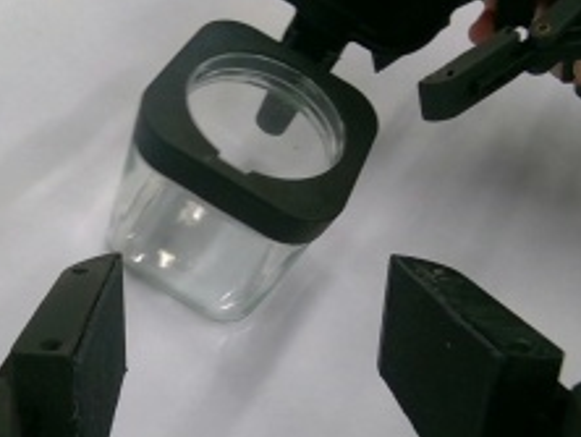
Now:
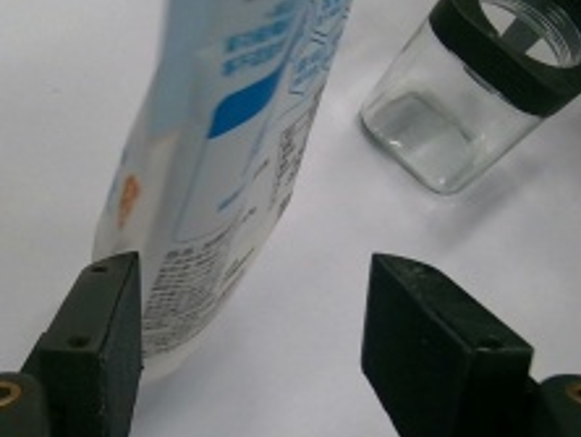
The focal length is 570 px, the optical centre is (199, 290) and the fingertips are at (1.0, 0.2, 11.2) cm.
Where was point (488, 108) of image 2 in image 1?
[243, 236]
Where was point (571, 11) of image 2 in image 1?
[321, 79]
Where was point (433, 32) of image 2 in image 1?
[143, 157]
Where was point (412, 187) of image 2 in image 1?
[191, 321]
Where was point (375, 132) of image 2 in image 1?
[132, 260]
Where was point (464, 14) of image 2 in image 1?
[166, 136]
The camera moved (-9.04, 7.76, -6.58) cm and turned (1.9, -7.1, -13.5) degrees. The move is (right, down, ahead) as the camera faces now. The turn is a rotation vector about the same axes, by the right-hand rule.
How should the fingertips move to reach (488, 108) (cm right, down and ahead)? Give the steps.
In image 1: (243, 236)
Lens distortion: small
Corrected for the turn = (243, 236) rotated by (-1.9, 7.1, 13.5) degrees = (324, 274)
Disparity in y = 274 - 108 = 166 px
Pixels from centre = 274 - 290 = -16 px
Depth = (focal length · move down - pixels from centre · move ahead) / disparity = (570 · 7.76 - (-16) · (-6.58)) / 166 = (4423.2 - 105.28) / 166 = 4317.92 / 166 = 26.0 cm
Right of the camera ≈ 13.3 cm
Down from the camera ≈ -8.4 cm
Offset = (right, down, depth) - fingertips = (13.3, -8.4, 26.0) - (1.0, 0.2, 11.2) = (12.3, -8.6, 14.8) cm
Would closing now pinch that exact spot? no
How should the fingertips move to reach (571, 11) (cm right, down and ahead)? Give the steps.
In image 1: (321, 79)
Lens distortion: small
Corrected for the turn = (321, 79) rotated by (-1.9, 7.1, 13.5) degrees = (441, 136)
Disparity in x = 441 - 571 = -130 px
Pixels from centre = 441 - 199 = 242 px
Depth = (focal length · move right - pixels from centre · move ahead) / disparity = (570 · (-9.04) - 242 · (-6.58)) / (-130) = (-5152.8 - (-1592.36)) / (-130) = -3560.44 / (-130) = 27.4 cm
Right of the camera ≈ 18.1 cm
Down from the camera ≈ -13.6 cm
Offset = (right, down, depth) - fingertips = (18.1, -13.6, 27.4) - (1.0, 0.2, 11.2) = (17.1, -13.8, 16.2) cm
Would closing now pinch that exact spot? no
